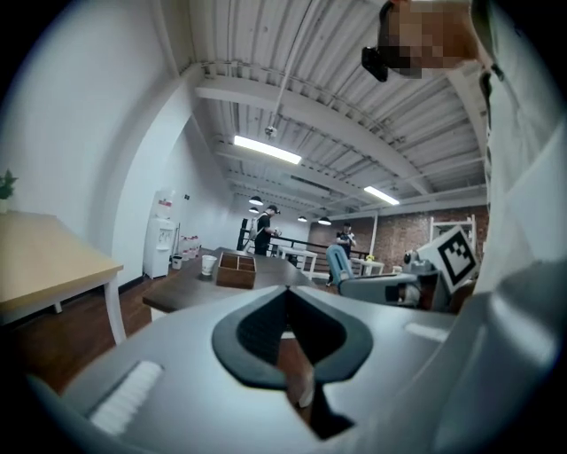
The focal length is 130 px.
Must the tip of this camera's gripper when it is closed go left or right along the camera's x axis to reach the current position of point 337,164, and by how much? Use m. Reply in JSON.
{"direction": "right", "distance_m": 1.215}

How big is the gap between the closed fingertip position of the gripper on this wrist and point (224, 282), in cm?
57.6

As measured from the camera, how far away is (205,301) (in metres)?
0.37

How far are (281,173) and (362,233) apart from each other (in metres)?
3.56

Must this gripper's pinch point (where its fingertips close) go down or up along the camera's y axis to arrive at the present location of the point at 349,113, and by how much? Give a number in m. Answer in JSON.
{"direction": "up", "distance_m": 1.613}

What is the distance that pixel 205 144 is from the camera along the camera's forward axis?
7.427ft

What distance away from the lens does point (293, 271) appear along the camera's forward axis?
40.46 inches

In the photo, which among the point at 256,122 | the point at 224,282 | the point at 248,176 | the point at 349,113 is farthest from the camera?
the point at 248,176

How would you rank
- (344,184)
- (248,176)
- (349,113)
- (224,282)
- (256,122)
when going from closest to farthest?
(224,282)
(349,113)
(256,122)
(344,184)
(248,176)

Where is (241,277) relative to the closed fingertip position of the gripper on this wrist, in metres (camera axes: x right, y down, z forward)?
(-0.217, 0.209, 0.490)

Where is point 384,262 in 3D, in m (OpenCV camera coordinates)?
(3.065, 1.219, 3.483)

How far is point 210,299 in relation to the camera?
0.39m

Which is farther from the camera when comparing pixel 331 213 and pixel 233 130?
pixel 331 213

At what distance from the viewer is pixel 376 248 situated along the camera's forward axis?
3887 millimetres

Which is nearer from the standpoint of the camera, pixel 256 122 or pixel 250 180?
pixel 256 122

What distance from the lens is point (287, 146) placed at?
2.61m

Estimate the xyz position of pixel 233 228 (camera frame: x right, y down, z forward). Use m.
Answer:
(-1.954, 0.216, 4.886)

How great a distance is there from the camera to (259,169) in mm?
4005

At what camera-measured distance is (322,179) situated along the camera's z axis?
132.79 inches

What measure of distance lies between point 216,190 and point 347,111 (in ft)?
12.45

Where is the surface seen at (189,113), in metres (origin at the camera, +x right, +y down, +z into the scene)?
(-1.262, -1.438, 1.238)

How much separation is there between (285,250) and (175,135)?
251.1 centimetres

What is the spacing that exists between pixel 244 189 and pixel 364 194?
411.1 centimetres

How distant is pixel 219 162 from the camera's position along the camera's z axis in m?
3.33

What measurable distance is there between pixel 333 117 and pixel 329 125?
16.4 centimetres

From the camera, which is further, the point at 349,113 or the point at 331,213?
the point at 331,213

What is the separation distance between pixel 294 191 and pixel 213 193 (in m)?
2.72
